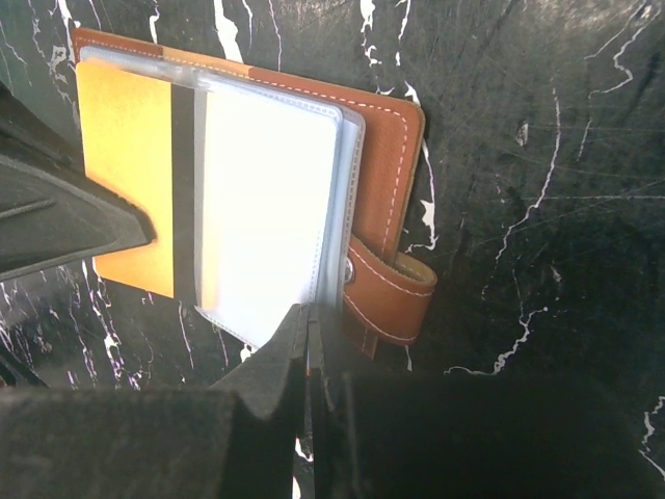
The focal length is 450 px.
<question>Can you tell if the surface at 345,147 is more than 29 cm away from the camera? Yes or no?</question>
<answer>no</answer>
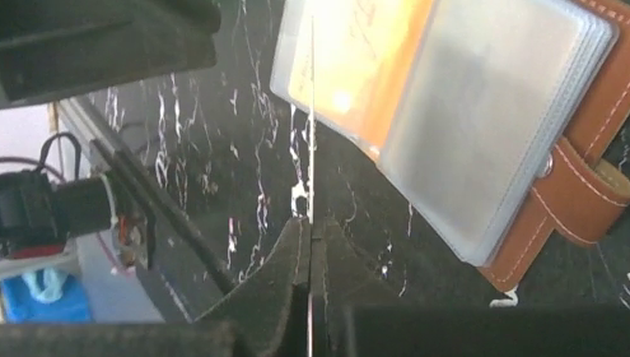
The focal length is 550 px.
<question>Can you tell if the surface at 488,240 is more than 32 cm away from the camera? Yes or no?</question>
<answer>no</answer>
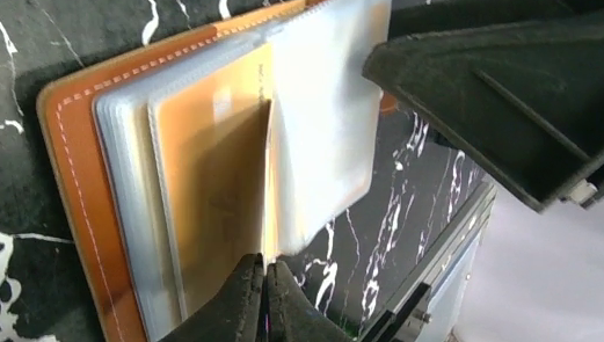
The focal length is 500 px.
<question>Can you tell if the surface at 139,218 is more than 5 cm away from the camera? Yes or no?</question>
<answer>yes</answer>
